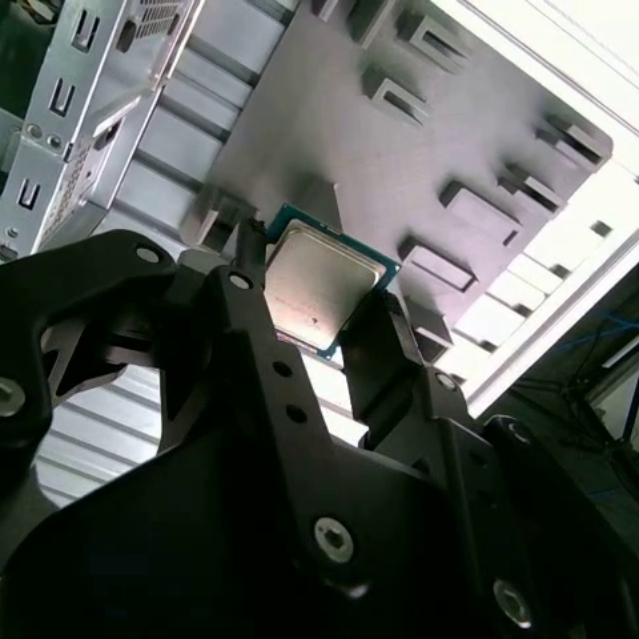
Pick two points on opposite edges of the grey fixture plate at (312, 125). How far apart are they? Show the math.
Real size ~ 21.4 cm
Opposite edges: (271, 61), (534, 235)
Size in pixels = sqrt((534 - 271)**2 + (235 - 61)**2) = 315 px
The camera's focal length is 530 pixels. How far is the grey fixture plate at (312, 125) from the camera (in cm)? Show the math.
Distance from the camera = focal length * real size / size in pixels = 530 * 21.4 / 315 = 36.0 cm
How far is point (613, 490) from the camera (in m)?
1.73
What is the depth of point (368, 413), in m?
0.14
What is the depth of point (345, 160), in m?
0.34
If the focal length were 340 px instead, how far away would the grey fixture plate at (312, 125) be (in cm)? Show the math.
Distance from the camera = focal length * real size / size in pixels = 340 * 21.4 / 315 = 23.1 cm
